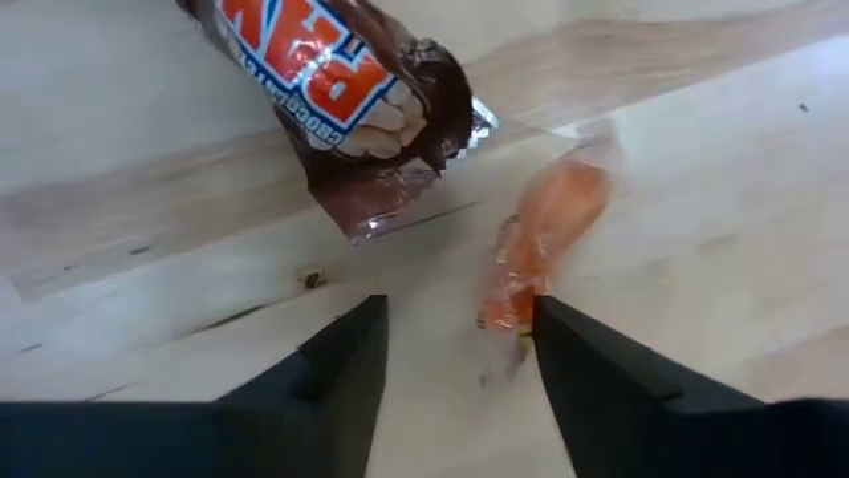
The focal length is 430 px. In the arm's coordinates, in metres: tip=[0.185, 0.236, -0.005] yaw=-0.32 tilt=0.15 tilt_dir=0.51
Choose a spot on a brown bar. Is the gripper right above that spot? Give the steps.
Brown bar: pixel (358, 92)
Where the gripper would land: (461, 305)
Error right in the image ≈ -0.024 m
Error up in the image ≈ 0.052 m
Image right, in the arm's axes = (cos(yaw), sin(yaw)) = (cos(-0.32), sin(-0.32)) = (0.949, -0.315)
Image up, in the arm's axes = (-sin(yaw), cos(yaw)) = (0.315, 0.949)
Move = error right · image right + error up · image up = -0.024 · (0.949, -0.315) + 0.052 · (0.315, 0.949) = (-0.006, 0.057) m
New position = tip + move = (0.185, 0.236) + (-0.006, 0.057) = (0.179, 0.293) m
Distance to move = √((-0.006)² + 0.057²) = 0.057 m
Lined up (within 0.02 m)? 0.057 ≥ 0.02, so no
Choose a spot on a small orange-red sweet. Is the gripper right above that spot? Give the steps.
Small orange-red sweet: pixel (539, 246)
Where the gripper would land: (461, 305)
Error right in the image ≈ 0.019 m
Error up in the image ≈ 0.018 m
Image right, in the arm's axes = (cos(yaw), sin(yaw)) = (cos(-0.32), sin(-0.32)) = (0.949, -0.315)
Image up, in the arm's axes = (-sin(yaw), cos(yaw)) = (0.315, 0.949)
Move = error right · image right + error up · image up = 0.019 · (0.949, -0.315) + 0.018 · (0.315, 0.949) = (0.024, 0.011) m
New position = tip + move = (0.185, 0.236) + (0.024, 0.011) = (0.209, 0.247) m
Distance to move = √(0.024² + 0.011²) = 0.026 m
Lined up (within 0.02 m)? 0.026 ≥ 0.02, so no
